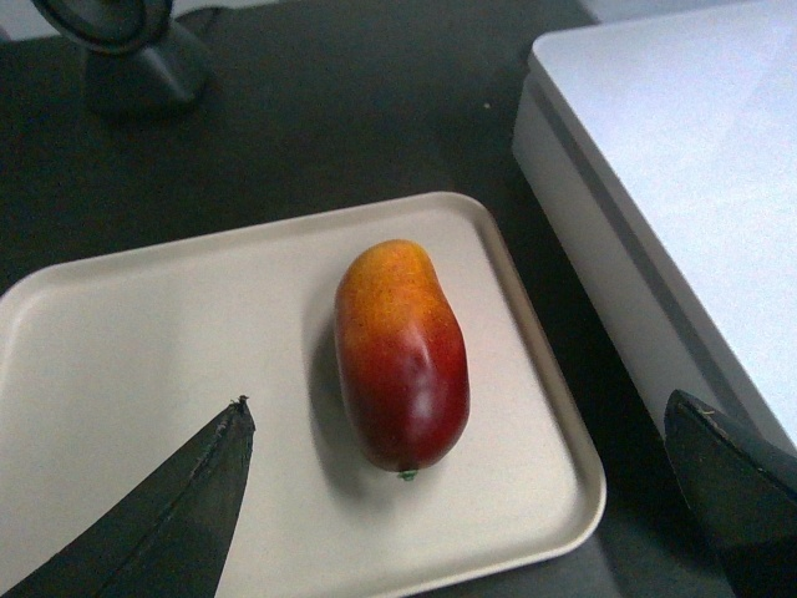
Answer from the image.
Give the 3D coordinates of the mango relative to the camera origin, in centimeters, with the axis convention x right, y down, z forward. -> -0.4, 1.4, 21.4
